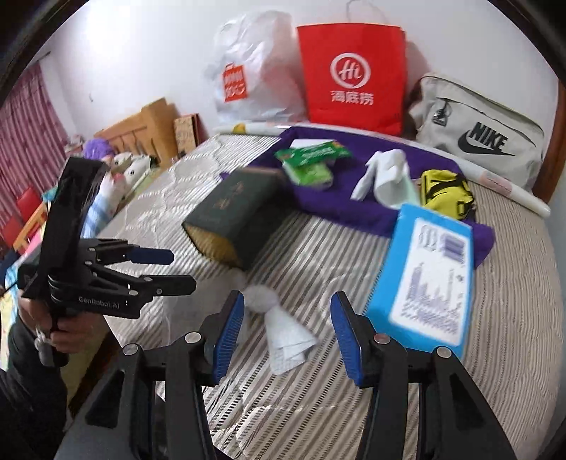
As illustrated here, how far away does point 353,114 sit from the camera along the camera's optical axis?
1.385ft

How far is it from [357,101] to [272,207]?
0.346 metres

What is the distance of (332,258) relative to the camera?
0.249 m

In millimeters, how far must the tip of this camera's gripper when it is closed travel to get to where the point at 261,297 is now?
104

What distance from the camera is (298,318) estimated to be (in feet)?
0.677

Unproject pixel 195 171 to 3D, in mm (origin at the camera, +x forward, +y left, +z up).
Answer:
(444, 208, 157)

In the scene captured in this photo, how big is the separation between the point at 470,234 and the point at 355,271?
138 millimetres

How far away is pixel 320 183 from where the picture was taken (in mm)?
305

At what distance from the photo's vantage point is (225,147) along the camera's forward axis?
19.55 inches

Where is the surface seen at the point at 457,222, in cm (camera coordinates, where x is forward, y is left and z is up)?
(18.1, -18.1, 2.0)

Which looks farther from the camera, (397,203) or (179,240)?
(179,240)

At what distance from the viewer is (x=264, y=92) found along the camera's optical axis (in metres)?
0.424

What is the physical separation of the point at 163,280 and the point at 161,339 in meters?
0.101

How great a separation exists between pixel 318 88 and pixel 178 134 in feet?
2.387

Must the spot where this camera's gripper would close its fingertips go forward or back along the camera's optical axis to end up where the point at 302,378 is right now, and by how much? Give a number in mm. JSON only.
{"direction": "forward", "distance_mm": 38}

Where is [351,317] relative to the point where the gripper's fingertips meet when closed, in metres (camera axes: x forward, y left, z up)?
(-0.037, -0.028, 0.001)

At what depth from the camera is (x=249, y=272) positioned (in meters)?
0.249

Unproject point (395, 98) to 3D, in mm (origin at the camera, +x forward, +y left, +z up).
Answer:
(346, -227, 300)

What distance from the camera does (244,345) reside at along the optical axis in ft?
0.635

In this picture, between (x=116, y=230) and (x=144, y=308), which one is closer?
(x=144, y=308)

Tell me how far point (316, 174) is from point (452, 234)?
0.656 feet

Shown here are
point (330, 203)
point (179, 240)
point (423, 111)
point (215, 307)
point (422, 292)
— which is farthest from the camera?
point (423, 111)

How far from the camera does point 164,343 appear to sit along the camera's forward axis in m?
0.199

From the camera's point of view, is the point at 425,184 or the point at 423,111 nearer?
the point at 425,184

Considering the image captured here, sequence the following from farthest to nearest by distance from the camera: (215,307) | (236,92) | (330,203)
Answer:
(236,92) → (330,203) → (215,307)

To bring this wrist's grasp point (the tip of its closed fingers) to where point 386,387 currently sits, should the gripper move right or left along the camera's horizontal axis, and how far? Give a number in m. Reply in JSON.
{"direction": "right", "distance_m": 0.030}

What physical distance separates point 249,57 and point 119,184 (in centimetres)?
96.5
